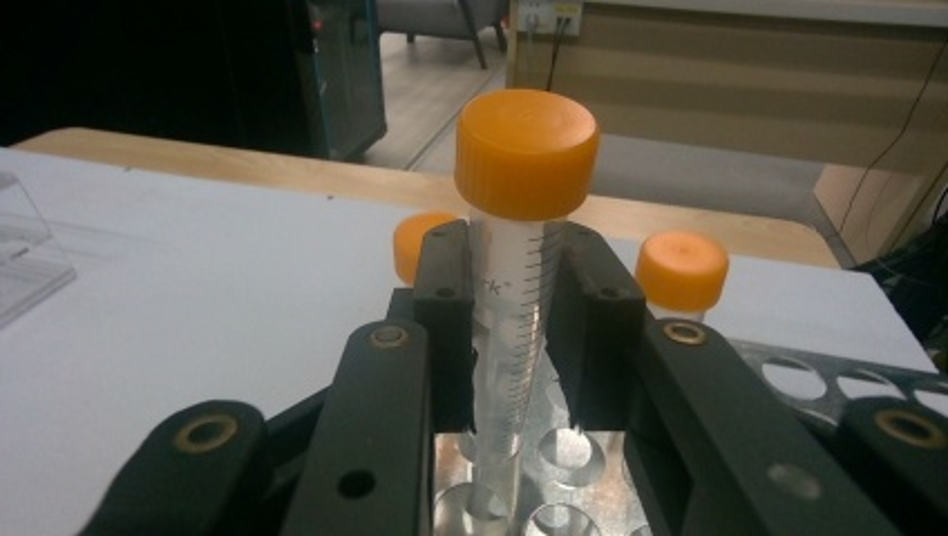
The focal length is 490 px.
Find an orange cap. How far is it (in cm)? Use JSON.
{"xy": [528, 132], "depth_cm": 6.6}
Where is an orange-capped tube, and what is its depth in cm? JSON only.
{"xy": [410, 233], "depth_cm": 12.5}
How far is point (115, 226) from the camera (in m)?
0.359
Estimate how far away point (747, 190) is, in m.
1.895
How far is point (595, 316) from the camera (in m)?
0.077
